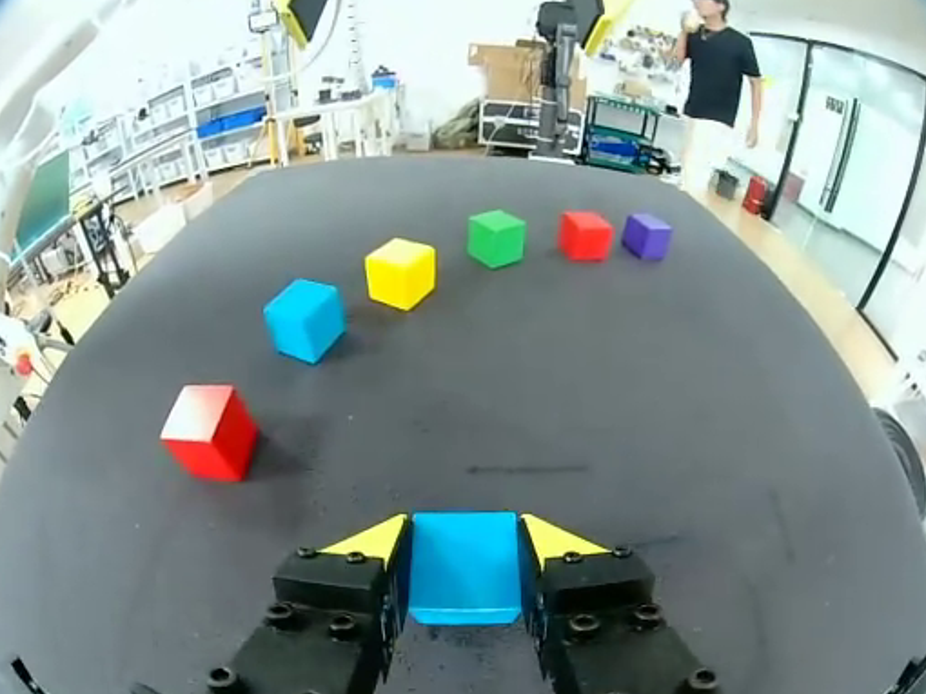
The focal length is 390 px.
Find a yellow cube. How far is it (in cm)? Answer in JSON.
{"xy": [400, 267], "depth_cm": 20.7}
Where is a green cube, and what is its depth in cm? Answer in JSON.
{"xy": [496, 235], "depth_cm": 24.6}
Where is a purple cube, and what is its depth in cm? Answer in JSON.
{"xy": [645, 235], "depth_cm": 28.0}
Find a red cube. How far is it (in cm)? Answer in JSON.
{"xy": [209, 431], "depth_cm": 12.1}
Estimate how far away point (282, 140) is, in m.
1.607
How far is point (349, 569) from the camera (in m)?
0.067
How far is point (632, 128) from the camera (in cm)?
316.7
